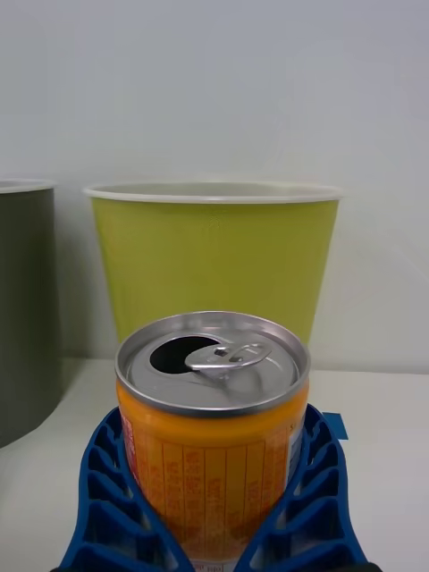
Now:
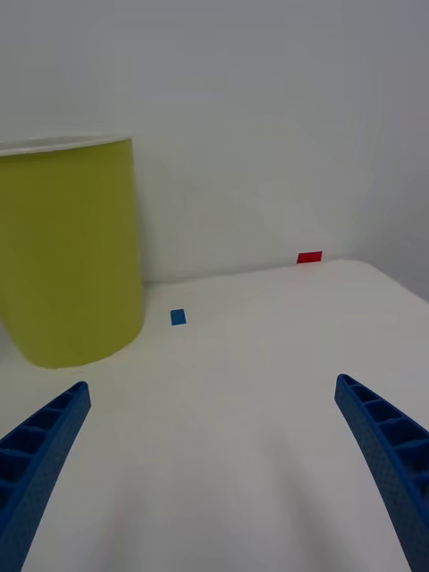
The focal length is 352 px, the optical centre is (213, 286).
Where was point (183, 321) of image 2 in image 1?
[344, 434]
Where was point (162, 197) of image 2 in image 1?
[328, 263]
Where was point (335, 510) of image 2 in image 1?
out of view
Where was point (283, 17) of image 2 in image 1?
out of view
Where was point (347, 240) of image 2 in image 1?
out of view
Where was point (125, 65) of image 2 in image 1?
[324, 106]
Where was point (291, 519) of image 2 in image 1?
out of view
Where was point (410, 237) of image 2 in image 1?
out of view
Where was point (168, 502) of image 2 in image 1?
out of view
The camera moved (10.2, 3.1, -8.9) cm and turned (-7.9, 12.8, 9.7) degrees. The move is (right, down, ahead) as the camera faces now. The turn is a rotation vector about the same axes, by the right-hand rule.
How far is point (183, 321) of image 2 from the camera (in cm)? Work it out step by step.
In image 1: (344, 434)
Lens distortion: small
Corrected for the turn = (344, 434) rotated by (7.9, -12.8, -9.7) degrees = (273, 358)
Shift in x = 273 - 183 = 90 px
Pixels from centre = 273 - 213 = 60 px
Depth = (focal length · move right - pixels from centre · move ahead) / shift = (352 · 10.2 - 60 · (-8.9)) / 90 = (3590.4 - (-534)) / 90 = 4124.4 / 90 = 45.8 cm
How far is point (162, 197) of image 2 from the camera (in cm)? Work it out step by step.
In image 1: (328, 263)
Lens distortion: small
Corrected for the turn = (328, 263) rotated by (7.9, -12.8, -9.7) degrees = (238, 203)
Shift in x = 238 - 162 = 76 px
Pixels from centre = 238 - 213 = 25 px
Depth = (focal length · move right - pixels from centre · move ahead) / shift = (352 · 10.2 - 25 · (-8.9)) / 76 = (3590.4 - (-222.5)) / 76 = 3812.9 / 76 = 50.2 cm
